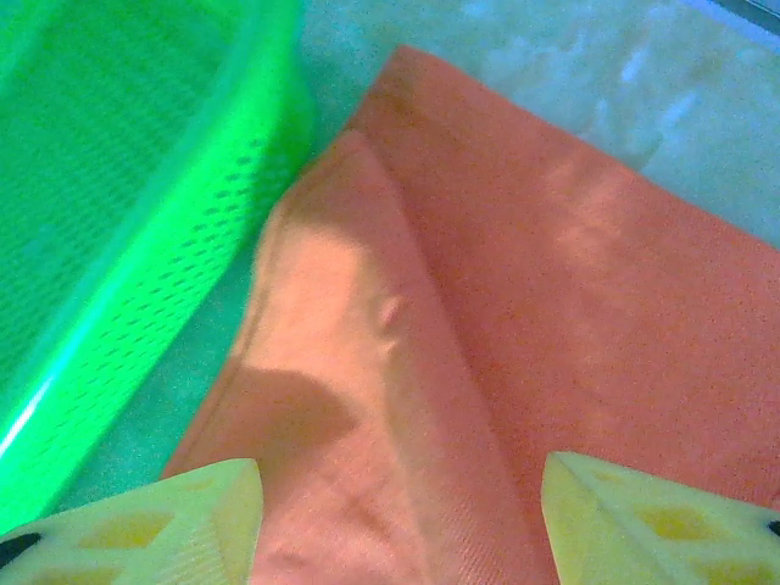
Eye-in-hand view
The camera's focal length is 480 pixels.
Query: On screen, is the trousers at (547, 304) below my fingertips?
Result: no
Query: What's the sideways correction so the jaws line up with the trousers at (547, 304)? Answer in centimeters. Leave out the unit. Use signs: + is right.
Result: 5.9
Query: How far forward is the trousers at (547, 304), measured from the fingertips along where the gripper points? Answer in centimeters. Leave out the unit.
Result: 10.0
